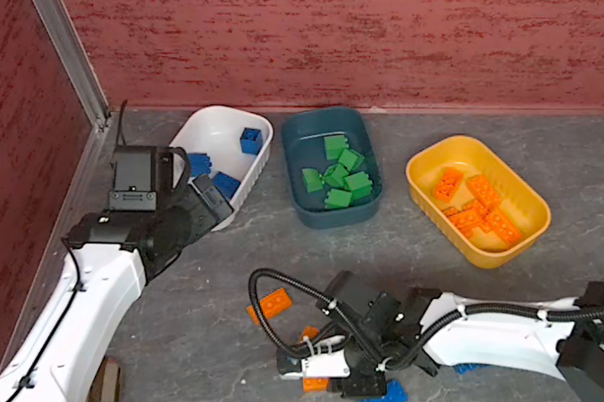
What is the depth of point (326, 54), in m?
1.16
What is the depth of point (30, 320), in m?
1.00
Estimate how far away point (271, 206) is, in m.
1.09
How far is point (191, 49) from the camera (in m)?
1.16
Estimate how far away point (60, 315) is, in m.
0.50
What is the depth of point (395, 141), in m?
1.20
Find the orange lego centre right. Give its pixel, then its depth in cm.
(470, 225), 104.5 cm
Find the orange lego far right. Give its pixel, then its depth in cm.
(491, 197), 108.0 cm
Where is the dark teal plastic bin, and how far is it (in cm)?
(336, 180), 110.4 cm
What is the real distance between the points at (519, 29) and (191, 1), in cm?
59.0
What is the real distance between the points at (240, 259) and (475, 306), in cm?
52.8
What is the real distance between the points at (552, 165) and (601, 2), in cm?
30.4
